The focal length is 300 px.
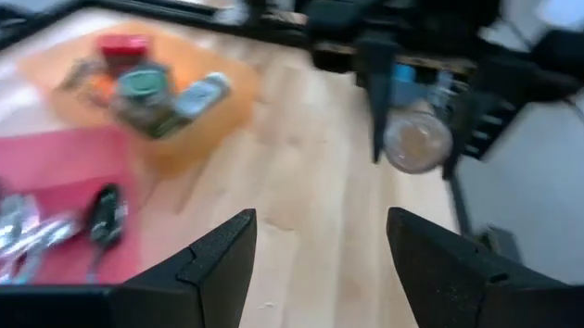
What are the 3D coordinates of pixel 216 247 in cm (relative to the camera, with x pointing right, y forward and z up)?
(-1.9, 7.4, -2.1)

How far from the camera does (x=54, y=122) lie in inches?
15.98

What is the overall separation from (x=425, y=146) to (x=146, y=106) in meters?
0.27

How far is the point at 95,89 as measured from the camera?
402mm

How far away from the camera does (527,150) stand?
1.88 meters

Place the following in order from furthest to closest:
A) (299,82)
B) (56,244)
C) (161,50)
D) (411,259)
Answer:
(299,82) → (161,50) → (56,244) → (411,259)

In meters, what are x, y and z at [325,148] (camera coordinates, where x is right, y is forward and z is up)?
(0.049, 0.433, 0.022)

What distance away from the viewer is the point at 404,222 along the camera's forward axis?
92mm

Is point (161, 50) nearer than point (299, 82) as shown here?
Yes

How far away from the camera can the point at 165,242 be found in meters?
0.31

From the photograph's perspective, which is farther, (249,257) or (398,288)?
(398,288)

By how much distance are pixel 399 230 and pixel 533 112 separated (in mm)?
2785

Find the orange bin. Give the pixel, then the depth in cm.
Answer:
(203, 130), 36.7 cm

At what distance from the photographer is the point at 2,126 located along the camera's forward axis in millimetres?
390

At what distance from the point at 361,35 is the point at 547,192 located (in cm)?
200.7

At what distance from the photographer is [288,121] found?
46.5 centimetres

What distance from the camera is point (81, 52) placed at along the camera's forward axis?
435 mm

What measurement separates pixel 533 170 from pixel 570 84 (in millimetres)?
2020
